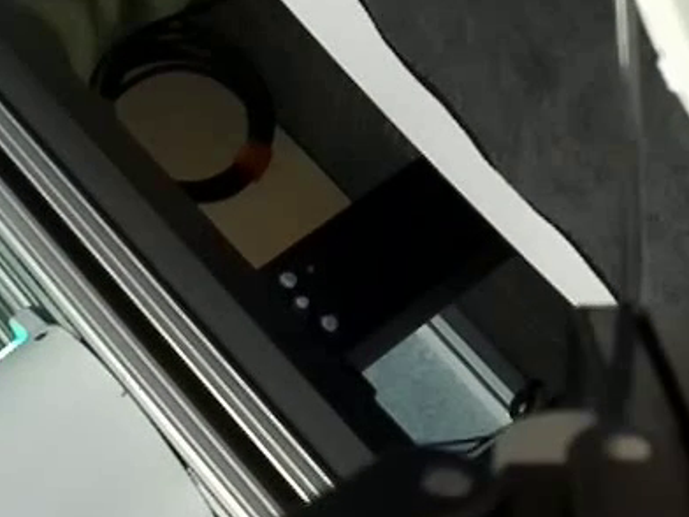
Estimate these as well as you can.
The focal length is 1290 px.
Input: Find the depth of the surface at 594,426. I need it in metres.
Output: Approx. 0.133 metres
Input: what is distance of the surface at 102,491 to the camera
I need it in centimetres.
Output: Approx. 54.5 centimetres
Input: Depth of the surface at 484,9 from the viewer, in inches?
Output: Approx. 16.0 inches
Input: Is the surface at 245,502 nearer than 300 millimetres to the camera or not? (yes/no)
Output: No
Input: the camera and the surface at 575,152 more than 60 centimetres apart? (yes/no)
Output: No
